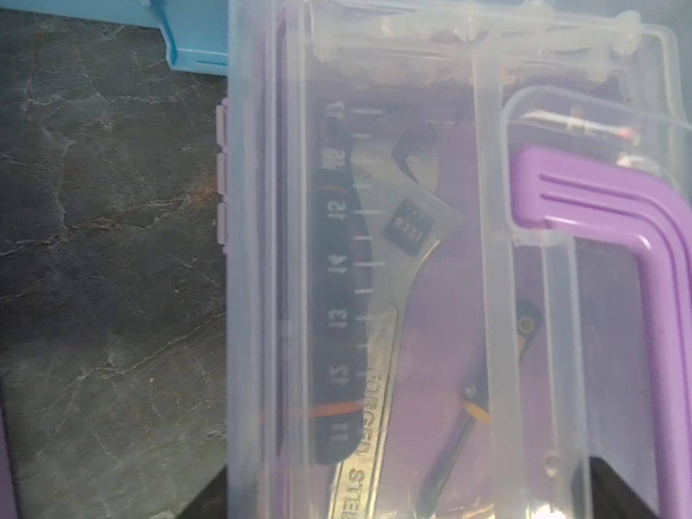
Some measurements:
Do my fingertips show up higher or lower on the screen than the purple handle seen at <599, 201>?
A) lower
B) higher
A
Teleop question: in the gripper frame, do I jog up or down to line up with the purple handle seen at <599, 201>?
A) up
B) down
A
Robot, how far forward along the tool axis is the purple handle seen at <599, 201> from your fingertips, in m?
0.022 metres.
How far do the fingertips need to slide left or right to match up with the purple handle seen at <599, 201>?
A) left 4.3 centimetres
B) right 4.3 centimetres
B
